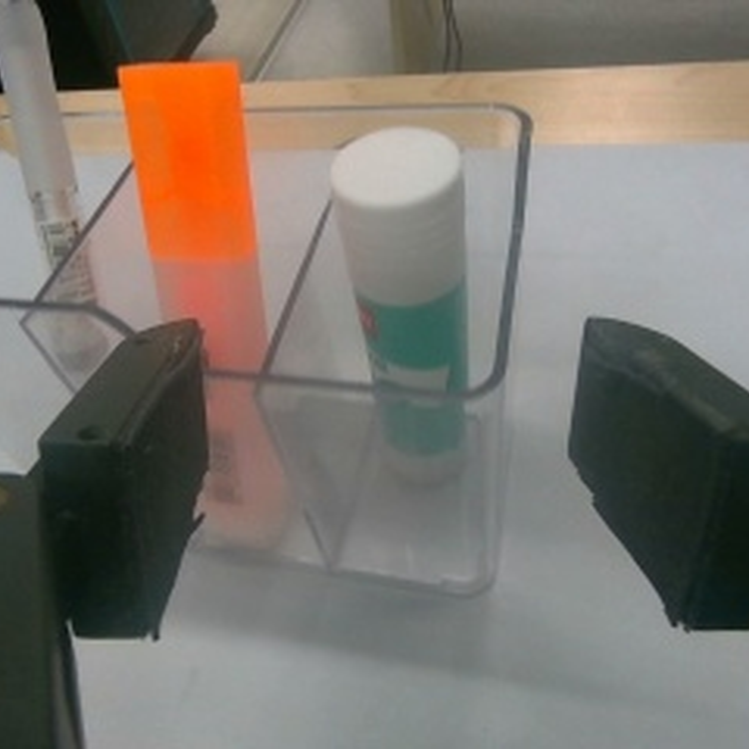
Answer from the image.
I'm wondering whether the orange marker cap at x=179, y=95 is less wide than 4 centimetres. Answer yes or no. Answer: Yes
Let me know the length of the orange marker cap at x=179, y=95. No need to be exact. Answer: 4 centimetres
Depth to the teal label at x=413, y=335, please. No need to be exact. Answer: 15 centimetres
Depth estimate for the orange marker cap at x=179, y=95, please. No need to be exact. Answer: 13 centimetres
